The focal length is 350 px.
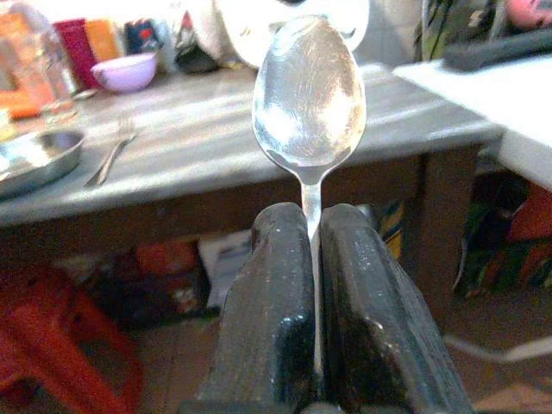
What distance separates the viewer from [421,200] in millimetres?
429

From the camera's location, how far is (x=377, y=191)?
0.406m

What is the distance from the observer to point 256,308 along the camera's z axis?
0.197ft

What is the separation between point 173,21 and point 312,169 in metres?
0.896

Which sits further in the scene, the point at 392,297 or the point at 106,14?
the point at 106,14

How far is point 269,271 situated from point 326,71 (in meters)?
0.081

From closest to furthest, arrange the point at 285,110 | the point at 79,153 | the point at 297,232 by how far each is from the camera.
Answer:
1. the point at 297,232
2. the point at 285,110
3. the point at 79,153

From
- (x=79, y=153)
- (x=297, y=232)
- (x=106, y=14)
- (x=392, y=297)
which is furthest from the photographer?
(x=106, y=14)

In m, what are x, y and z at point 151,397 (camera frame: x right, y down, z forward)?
(-0.324, 0.507, 0.910)

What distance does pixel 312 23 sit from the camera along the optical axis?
0.126 metres

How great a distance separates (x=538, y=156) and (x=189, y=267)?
2.961 feet

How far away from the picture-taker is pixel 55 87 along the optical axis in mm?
615

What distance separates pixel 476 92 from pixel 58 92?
2.206 feet

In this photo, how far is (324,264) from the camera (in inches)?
3.20

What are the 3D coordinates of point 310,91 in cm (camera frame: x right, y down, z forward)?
(1.2, -3.7, 11.8)

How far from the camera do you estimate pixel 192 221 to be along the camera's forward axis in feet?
1.329

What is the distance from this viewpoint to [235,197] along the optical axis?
38.4cm

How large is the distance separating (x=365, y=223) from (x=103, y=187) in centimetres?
35.1

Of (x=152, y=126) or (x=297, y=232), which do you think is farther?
(x=152, y=126)

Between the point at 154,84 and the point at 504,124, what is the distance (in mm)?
715

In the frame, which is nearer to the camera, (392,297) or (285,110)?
(392,297)

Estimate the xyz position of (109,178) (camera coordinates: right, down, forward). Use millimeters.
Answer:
(-185, -27, 390)

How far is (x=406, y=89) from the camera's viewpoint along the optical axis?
509 mm
